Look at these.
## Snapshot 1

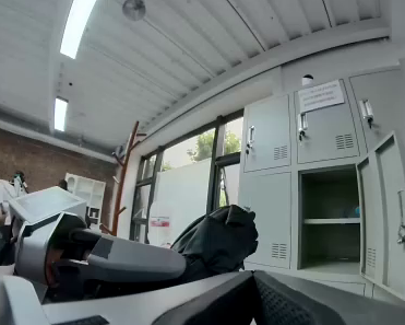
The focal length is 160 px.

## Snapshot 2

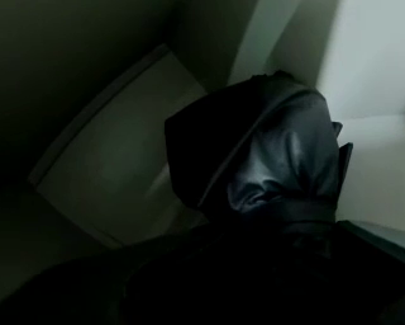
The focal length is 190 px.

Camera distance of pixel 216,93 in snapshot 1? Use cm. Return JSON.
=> {"estimate_cm": 213.4}
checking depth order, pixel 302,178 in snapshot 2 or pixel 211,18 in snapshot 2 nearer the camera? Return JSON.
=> {"estimate": "pixel 302,178 in snapshot 2"}
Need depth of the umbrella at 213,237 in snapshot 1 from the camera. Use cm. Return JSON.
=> {"estimate_cm": 17.4}
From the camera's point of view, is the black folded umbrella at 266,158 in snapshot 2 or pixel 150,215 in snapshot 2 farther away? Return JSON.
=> {"estimate": "pixel 150,215 in snapshot 2"}
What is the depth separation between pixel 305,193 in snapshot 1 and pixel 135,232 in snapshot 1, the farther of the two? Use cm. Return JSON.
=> {"estimate_cm": 280.1}
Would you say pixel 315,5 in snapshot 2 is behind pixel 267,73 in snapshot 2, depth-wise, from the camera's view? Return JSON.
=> {"estimate": false}
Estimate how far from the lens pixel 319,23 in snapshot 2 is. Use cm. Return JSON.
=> {"estimate_cm": 9.6}
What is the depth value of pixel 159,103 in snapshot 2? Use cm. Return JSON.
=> {"estimate_cm": 31.0}
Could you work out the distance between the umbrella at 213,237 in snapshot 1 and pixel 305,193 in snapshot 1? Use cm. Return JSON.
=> {"estimate_cm": 88.0}
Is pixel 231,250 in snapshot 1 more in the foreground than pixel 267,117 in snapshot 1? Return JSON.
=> {"estimate": true}
